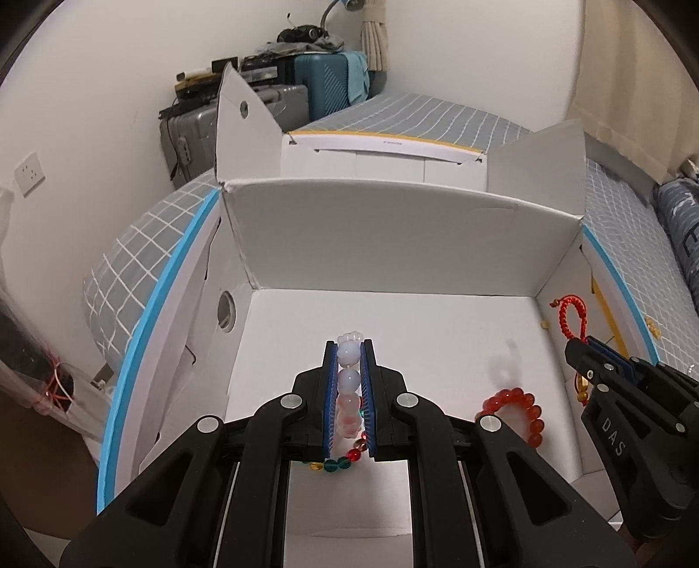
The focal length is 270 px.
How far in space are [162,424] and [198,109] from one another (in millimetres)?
735

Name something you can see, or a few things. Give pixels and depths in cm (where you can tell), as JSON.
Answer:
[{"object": "white box", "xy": [393, 227], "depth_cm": 20.8}, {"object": "pale pink bead bracelet", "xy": [348, 385]}]

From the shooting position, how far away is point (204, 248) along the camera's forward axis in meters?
0.157

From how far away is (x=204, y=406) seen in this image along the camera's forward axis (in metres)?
0.152

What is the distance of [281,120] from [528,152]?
0.700 m

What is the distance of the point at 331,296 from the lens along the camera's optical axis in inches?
10.31

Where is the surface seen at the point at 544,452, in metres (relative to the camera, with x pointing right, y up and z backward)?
(0.172, -0.145, -0.153)

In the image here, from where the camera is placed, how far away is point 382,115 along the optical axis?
0.790 metres

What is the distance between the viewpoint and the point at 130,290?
0.254 metres

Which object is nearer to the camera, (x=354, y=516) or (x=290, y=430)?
(x=290, y=430)

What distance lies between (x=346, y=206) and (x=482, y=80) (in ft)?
3.796

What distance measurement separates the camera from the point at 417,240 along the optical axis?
0.216 metres

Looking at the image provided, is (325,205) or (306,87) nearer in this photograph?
(325,205)

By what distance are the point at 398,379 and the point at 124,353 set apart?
30.0 centimetres

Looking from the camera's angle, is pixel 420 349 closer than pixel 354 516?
No

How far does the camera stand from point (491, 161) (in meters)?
0.373

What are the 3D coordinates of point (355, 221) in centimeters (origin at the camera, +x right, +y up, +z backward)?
(0.6, 5.0, -20.4)

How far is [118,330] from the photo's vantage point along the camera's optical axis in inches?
8.98
